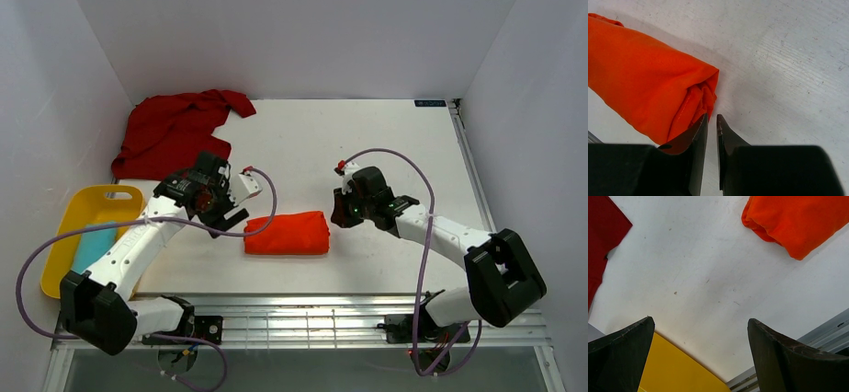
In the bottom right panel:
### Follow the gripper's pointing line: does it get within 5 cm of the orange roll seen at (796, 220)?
no

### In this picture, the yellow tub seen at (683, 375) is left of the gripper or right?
left

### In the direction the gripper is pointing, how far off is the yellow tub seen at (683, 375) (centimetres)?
roughly 1.8 cm

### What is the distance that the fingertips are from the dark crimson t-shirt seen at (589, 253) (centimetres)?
roughly 28.0 cm

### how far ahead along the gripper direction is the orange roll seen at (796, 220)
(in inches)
roughly 3.1 in

